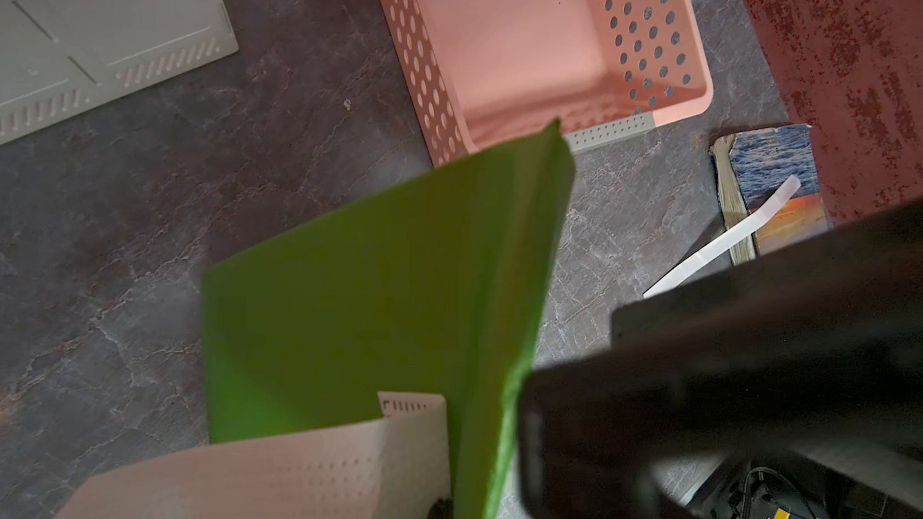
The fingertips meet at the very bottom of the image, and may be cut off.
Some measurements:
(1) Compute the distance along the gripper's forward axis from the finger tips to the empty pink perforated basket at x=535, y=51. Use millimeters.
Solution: 321 millimeters.
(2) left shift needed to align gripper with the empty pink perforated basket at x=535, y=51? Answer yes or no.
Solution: No.
